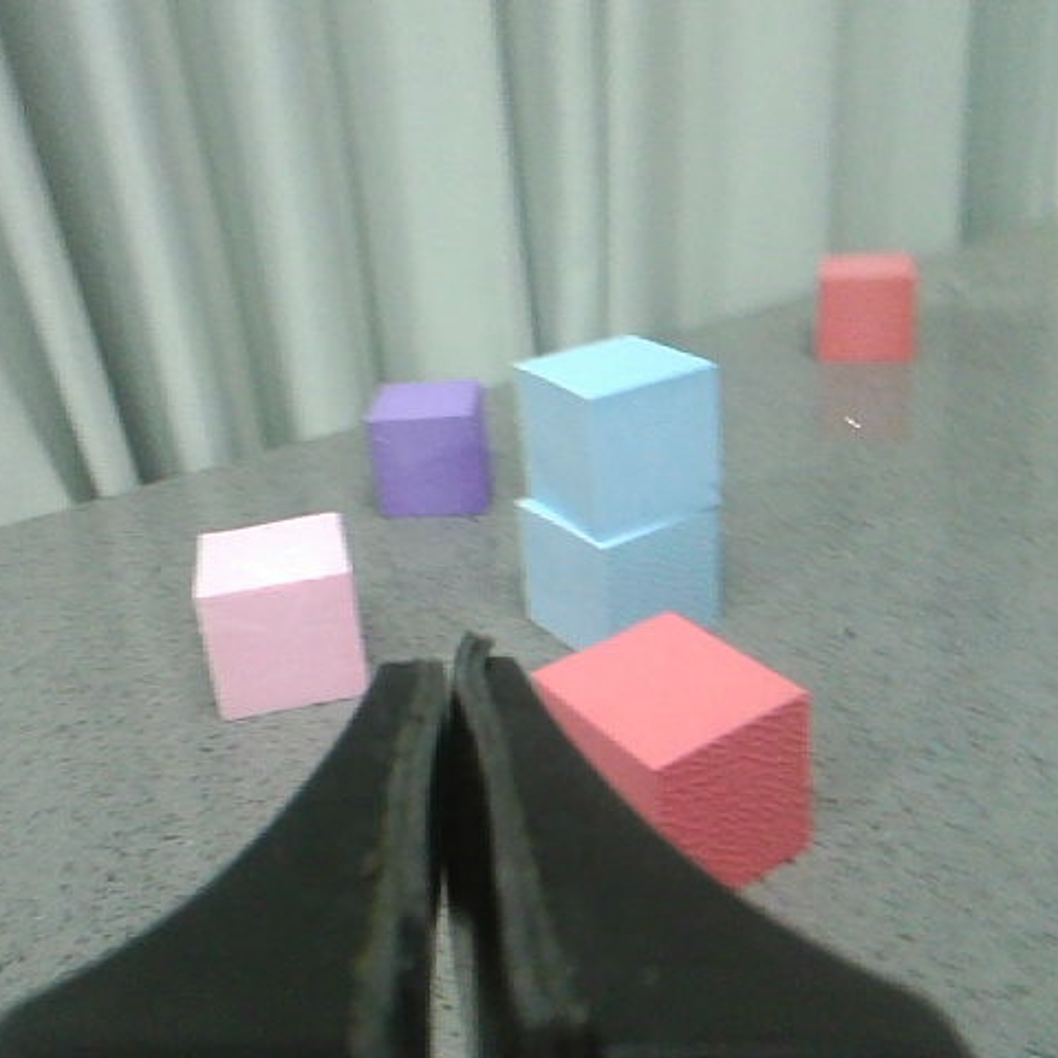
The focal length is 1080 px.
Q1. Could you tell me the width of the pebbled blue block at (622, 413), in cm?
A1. 8.0

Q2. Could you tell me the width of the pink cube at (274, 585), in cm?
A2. 6.2

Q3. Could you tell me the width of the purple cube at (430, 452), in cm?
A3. 6.3

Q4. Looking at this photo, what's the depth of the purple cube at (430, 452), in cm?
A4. 59.0

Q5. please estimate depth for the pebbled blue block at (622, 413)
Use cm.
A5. 41.1

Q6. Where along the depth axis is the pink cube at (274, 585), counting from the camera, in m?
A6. 0.427

